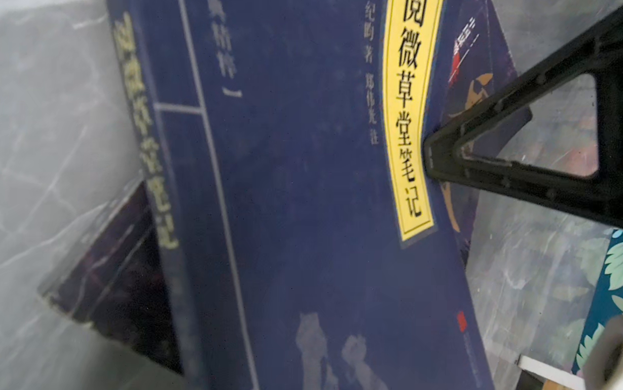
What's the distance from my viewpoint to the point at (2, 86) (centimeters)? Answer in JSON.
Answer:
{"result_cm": 8.1}
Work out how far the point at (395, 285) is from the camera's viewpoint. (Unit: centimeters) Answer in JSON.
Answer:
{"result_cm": 11.9}
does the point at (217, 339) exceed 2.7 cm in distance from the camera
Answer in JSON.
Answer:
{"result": true}
